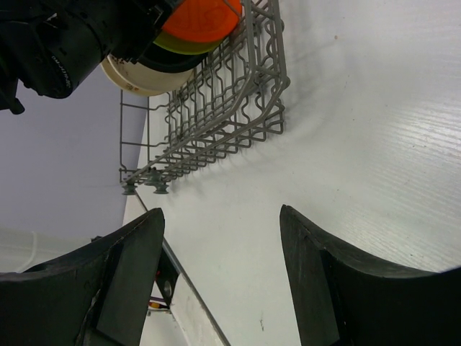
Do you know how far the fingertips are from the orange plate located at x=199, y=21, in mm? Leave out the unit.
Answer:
309
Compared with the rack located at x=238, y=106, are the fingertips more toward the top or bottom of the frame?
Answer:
bottom
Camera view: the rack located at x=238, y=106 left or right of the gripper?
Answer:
right
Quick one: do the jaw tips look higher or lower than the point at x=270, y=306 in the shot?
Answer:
higher
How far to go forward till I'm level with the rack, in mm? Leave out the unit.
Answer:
126
